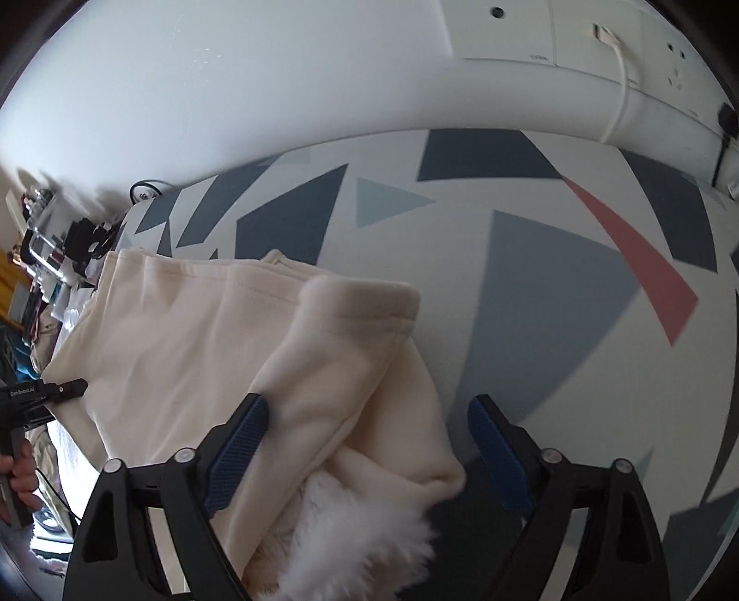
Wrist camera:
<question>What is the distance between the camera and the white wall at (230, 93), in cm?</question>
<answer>Somewhere near 20.7 cm.</answer>
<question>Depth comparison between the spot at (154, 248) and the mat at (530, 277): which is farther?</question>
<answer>I think the spot at (154, 248).</answer>
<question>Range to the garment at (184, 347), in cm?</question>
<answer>16.8 cm.</answer>
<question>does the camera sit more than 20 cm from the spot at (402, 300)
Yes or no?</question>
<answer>no</answer>
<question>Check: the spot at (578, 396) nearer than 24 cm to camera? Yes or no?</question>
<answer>yes</answer>
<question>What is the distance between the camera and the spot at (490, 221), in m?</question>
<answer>Close to 0.149 m.</answer>
